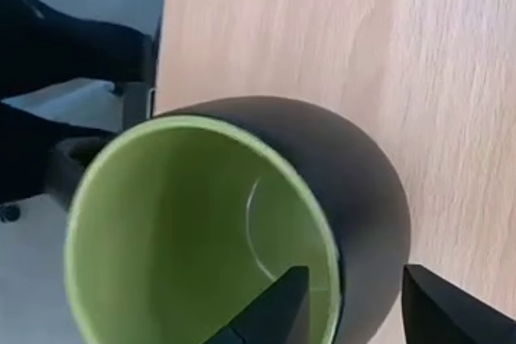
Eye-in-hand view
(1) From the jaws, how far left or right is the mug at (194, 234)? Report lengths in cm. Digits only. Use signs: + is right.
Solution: -5.4
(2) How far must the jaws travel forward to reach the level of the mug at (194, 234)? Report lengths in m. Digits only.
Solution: 0.054
